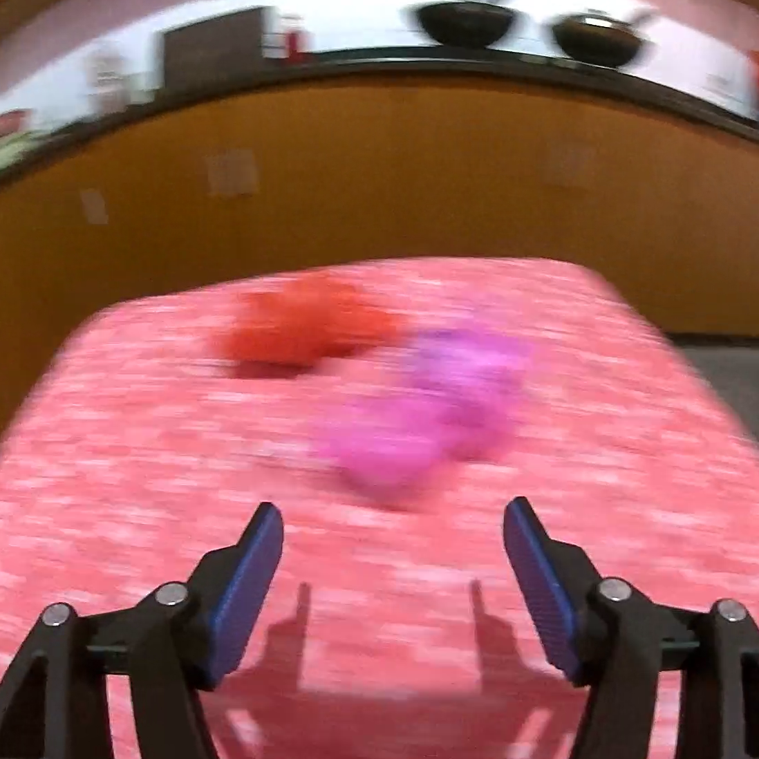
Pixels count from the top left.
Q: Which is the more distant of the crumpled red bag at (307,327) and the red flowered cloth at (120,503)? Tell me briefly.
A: The crumpled red bag, by depth.
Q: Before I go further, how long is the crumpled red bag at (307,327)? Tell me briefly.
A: Best guess, 114 millimeters.
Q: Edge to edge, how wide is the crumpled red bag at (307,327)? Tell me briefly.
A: Approximately 58 millimeters.
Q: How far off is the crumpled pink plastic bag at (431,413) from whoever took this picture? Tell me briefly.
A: It's 195 millimeters away.
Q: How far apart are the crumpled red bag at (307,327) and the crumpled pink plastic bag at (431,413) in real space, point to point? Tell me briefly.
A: Roughly 102 millimeters in a straight line.
